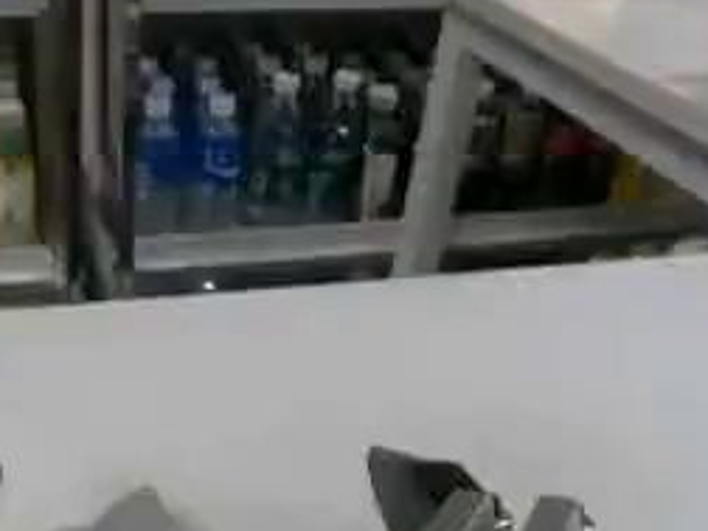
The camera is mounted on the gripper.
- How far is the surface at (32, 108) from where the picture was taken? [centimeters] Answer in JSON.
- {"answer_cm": 111.3}
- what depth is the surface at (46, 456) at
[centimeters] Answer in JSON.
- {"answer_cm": 27.5}
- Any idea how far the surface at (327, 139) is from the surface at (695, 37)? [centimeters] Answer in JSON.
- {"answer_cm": 51.0}
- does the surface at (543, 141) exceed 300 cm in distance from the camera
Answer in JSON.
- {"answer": false}
